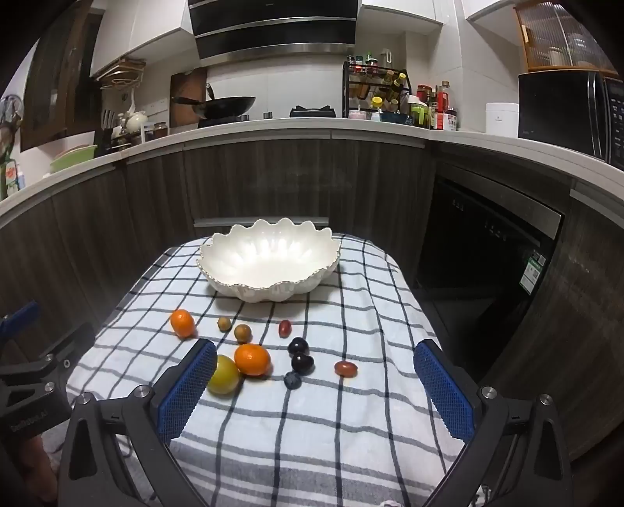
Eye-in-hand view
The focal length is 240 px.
From the viewpoint of this photo, the spot at pixel x=193, y=440 is 18.7 cm away.
Judging by eye, the spot at pixel x=422, y=431 is 19.2 cm from the camera.
The spot at pixel x=334, y=194 sits deeper in the scene than the spot at pixel x=291, y=349, by 56.9 cm.
The distance of the spot at pixel x=334, y=194 from the spot at pixel x=422, y=431 is about 81.6 cm.
